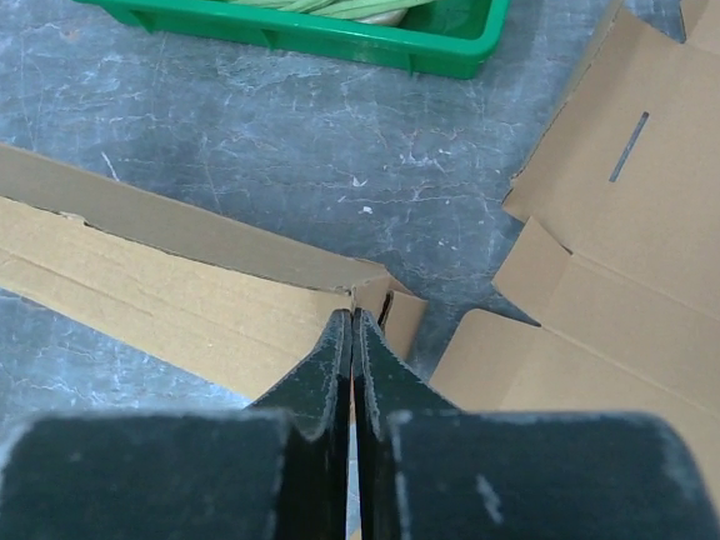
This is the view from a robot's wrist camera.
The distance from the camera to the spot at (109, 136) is 446 mm.
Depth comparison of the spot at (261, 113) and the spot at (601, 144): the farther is the spot at (261, 113).
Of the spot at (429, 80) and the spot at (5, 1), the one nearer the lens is the spot at (429, 80).
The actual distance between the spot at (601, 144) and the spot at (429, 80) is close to 144 mm.
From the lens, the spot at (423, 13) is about 403 mm away.
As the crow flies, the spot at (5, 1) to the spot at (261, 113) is 321 mm.
